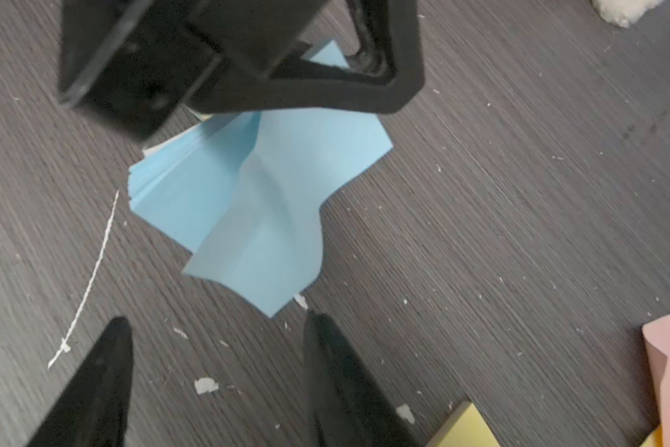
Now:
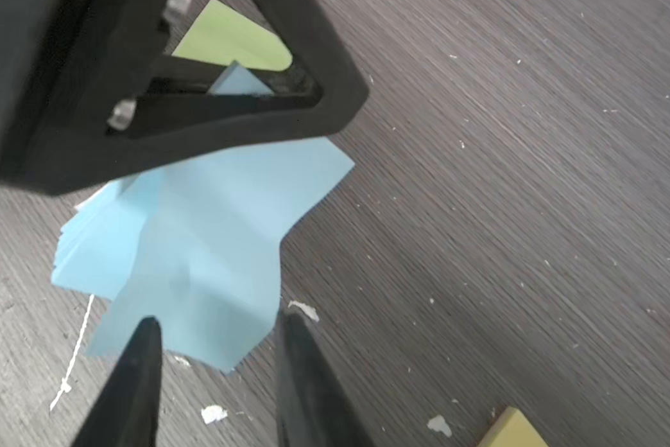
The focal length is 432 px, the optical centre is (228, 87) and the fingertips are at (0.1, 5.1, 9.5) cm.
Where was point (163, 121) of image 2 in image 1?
[279, 72]
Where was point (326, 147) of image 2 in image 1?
[370, 132]
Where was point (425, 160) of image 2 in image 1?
[408, 177]
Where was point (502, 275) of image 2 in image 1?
[465, 286]
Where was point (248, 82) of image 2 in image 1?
[336, 56]
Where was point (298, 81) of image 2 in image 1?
[366, 64]
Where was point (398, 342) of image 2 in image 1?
[374, 335]
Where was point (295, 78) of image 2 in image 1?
[364, 62]
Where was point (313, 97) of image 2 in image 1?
[384, 77]
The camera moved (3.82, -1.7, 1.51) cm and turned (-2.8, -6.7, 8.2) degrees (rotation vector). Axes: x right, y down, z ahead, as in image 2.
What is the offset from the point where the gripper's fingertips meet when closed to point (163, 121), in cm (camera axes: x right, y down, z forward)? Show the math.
Same point in image 1: (279, 72)
Lens distortion: small
Without the rotation = (279, 72) rotated by (2.8, 6.7, -8.2) degrees = (327, 39)
Shift in x = 327 - 163 = 164 px
Pixels from centre = 327 - 228 = 99 px
Depth = (focal length × move right - pixels from centre × move ahead) / shift = (432 × 3.82 - 99 × 1.51) / 164 = (1650.24 - 149.49) / 164 = 1500.75 / 164 = 9.2 cm
Right of the camera = (x - centre x) × depth / focal length = (163 - 228) × 9.2 / 432 = -1.4 cm
Down from the camera = (y - centre y) × depth / focal length = (121 - 87) × 9.2 / 432 = 0.7 cm
Offset = (right, down, depth) - fingertips = (-1.4, 0.7, 9.2) - (0.1, 5.1, 9.5) = (-1.5, -4.4, -0.3) cm
If I closed now, would that point be between the fingertips? no
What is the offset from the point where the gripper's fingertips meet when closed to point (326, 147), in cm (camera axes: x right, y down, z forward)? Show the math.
Same point in image 1: (370, 132)
Lens distortion: small
Without the rotation = (370, 132) rotated by (2.8, 6.7, -8.2) degrees = (432, 87)
Shift in x = 432 - 326 = 106 px
Pixels from centre = 432 - 228 = 204 px
Depth = (focal length × move right - pixels from centre × move ahead) / shift = (432 × 3.82 - 204 × 1.51) / 106 = (1650.24 - 308.04) / 106 = 1342.2 / 106 = 12.7 cm
Right of the camera ≈ 2.8 cm
Down from the camera ≈ 1.6 cm
Offset = (right, down, depth) - fingertips = (2.8, 1.6, 12.7) - (0.1, 5.1, 9.5) = (2.7, -3.5, 3.2) cm
If I closed now, would that point be between the fingertips? no
